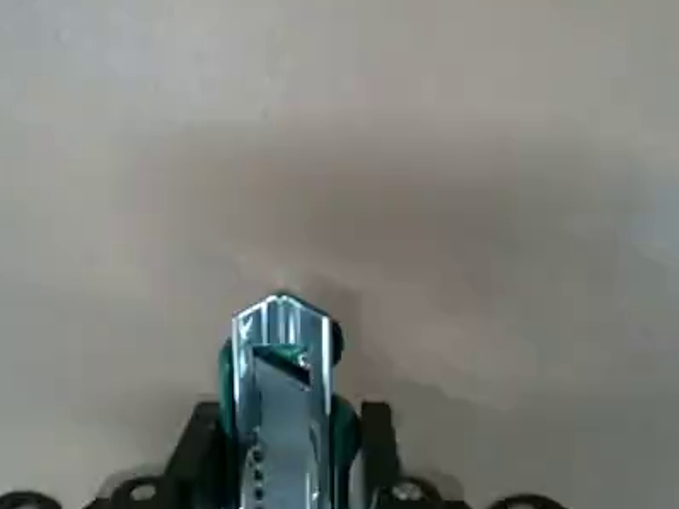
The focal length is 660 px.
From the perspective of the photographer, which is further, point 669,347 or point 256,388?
point 669,347

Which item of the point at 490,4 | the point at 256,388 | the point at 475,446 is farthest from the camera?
the point at 475,446

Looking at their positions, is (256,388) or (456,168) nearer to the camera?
(256,388)

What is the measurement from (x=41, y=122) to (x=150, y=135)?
1.13 inches

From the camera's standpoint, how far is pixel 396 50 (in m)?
0.166

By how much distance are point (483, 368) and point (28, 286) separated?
12.5 cm

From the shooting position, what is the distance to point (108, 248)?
0.574 feet

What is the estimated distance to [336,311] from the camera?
0.586 ft

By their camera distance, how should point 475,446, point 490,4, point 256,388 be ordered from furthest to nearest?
point 475,446 > point 490,4 > point 256,388

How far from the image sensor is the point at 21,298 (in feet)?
0.582

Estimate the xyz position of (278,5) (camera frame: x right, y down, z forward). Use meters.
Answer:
(-0.015, -0.063, 0.164)

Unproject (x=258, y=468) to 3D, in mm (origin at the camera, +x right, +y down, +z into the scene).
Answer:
(-18, 46, 145)

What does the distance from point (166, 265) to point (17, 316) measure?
0.142ft

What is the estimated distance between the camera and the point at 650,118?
0.170 metres

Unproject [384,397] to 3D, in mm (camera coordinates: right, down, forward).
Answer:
(12, 39, 183)

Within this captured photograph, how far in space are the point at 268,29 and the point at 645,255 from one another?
0.115 metres

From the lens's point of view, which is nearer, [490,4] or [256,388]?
[256,388]

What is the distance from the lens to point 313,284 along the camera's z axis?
0.581 ft

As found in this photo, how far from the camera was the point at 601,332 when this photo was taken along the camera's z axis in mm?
180

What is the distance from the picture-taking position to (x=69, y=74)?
166mm

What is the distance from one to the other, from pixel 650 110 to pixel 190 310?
0.131m

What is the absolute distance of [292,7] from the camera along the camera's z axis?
6.45 inches

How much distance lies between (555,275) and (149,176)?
0.110 m
